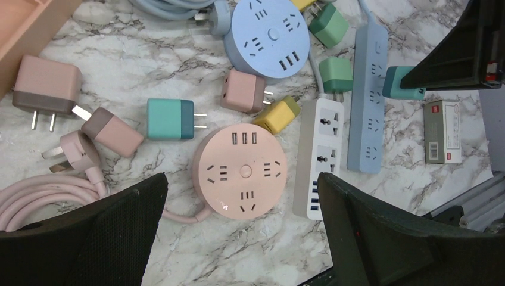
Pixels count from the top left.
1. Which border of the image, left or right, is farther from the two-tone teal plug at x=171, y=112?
right
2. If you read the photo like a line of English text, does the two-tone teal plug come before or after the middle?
before
